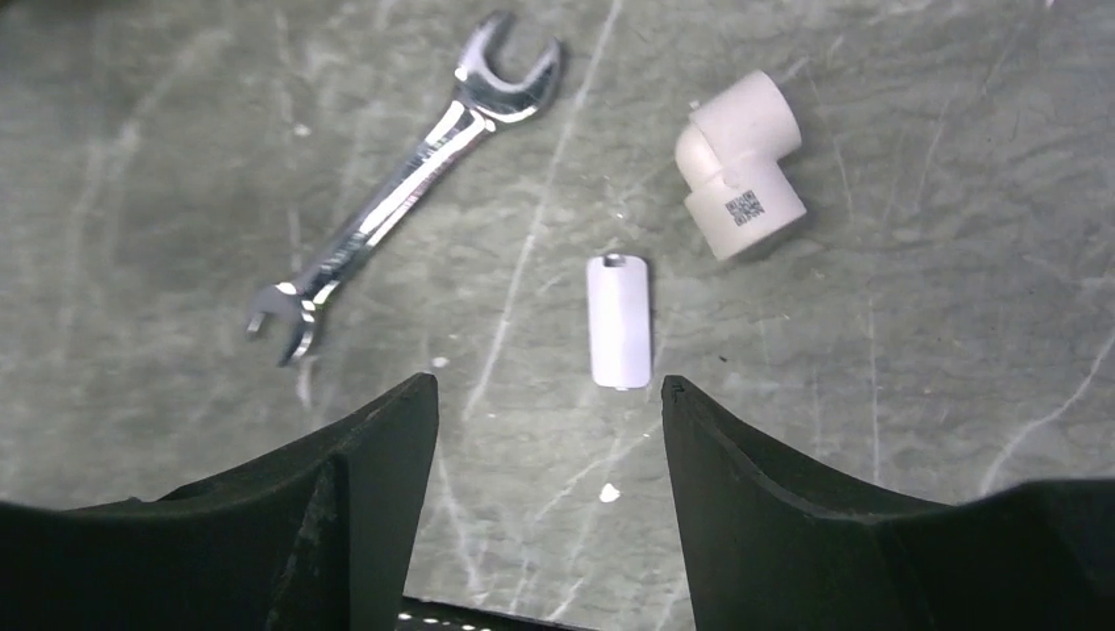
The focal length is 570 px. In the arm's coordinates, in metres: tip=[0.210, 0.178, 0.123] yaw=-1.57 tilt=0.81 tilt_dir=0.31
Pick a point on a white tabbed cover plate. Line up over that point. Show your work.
White tabbed cover plate: pixel (617, 270)
Spot straight below the gripper: (631, 327)
Offset right in the image ~ -0.007 m
Offset up in the image ~ 0.026 m
Image right, in the arm's axes = (cos(yaw), sin(yaw)) = (cos(-1.57), sin(-1.57)) = (0.001, -1.000)
Image up, in the arm's axes = (-sin(yaw), cos(yaw)) = (1.000, 0.001)
Move = offset right * image right + offset up * image up = -0.007 * (0.001, -1.000) + 0.026 * (1.000, 0.001) = (0.026, 0.007) m
New position = tip + move = (0.210, 0.178) + (0.026, 0.007) = (0.236, 0.185) m
Length of the move = sqrt(0.026**2 + 0.007**2) = 0.027 m
Lined up already (within 0.02 m)? 0.027 >= 0.02, so no
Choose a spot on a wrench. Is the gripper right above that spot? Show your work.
Wrench: pixel (493, 104)
Spot straight below the gripper: (631, 327)
Offset right in the image ~ -0.064 m
Offset up in the image ~ 0.100 m
Image right, in the arm's axes = (cos(yaw), sin(yaw)) = (cos(-1.57), sin(-1.57)) = (0.001, -1.000)
Image up, in the arm's axes = (-sin(yaw), cos(yaw)) = (1.000, 0.001)
Move = offset right * image right + offset up * image up = -0.064 * (0.001, -1.000) + 0.100 * (1.000, 0.001) = (0.100, 0.064) m
New position = tip + move = (0.210, 0.178) + (0.100, 0.064) = (0.310, 0.242) m
Length of the move = sqrt(0.100**2 + 0.064**2) = 0.119 m
Lined up (within 0.02 m)? 0.119 >= 0.02, so no
